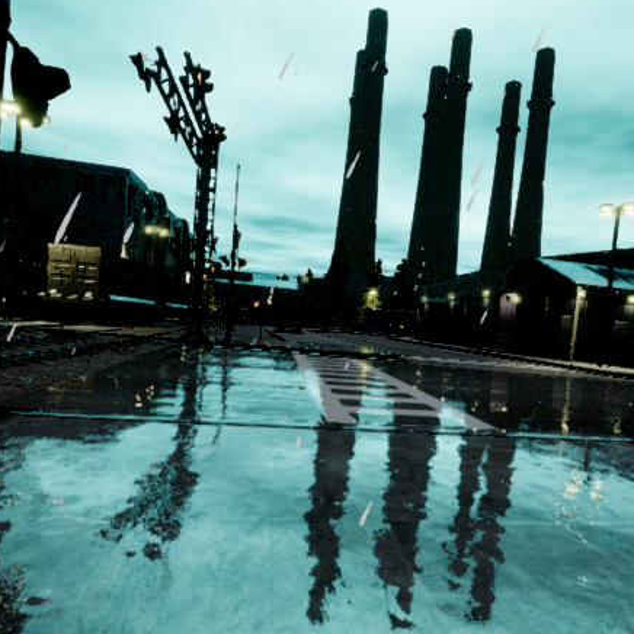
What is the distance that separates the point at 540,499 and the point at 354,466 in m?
1.55

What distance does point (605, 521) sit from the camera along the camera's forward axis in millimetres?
3014

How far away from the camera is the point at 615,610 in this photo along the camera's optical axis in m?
1.96

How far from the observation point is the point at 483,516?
300cm

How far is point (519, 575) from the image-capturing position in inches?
88.6

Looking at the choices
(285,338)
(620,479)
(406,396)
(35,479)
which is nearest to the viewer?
(35,479)

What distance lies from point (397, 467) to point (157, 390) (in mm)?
5973

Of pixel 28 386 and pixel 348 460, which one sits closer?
pixel 348 460

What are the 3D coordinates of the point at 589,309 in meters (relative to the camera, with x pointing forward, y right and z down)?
(36.90, 22.95, -0.57)

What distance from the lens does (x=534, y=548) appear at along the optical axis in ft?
8.38

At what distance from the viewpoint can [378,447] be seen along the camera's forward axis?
4699 millimetres

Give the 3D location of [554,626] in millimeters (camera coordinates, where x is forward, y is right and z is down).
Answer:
(1834, 1045, 1361)

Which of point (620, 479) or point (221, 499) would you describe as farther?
point (620, 479)

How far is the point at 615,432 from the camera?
7.68 m

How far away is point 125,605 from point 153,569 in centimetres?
29

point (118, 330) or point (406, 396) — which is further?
point (118, 330)

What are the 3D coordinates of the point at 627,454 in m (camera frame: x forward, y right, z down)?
(5.03, 3.69, 1.64)

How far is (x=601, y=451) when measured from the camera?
5.10 meters

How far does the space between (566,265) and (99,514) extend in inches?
1540

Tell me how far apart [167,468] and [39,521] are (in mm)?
1067

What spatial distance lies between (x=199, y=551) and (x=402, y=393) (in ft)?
28.9

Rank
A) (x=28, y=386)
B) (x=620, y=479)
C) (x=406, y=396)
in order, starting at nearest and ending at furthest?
(x=620, y=479)
(x=28, y=386)
(x=406, y=396)

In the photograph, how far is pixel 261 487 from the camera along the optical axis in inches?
132
